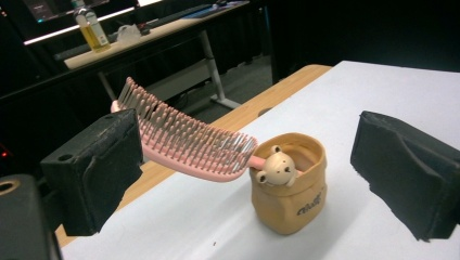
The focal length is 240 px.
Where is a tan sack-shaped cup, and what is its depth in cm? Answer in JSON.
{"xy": [288, 203], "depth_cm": 22.0}
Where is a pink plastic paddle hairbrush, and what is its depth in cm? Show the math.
Pixel: (206, 152)
Edge pixels: (111, 105), (245, 169)
Size in the image = sqrt((245 - 111)**2 + (169 - 105)**2) = 148 px
Physical size ~ 11.1 cm
Distance from the camera = focal length * physical size / size in the image = 240 * 11.1 / 148 = 18.0 cm
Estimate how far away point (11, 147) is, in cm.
132.1
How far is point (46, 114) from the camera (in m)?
1.332
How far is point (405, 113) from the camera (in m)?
0.362
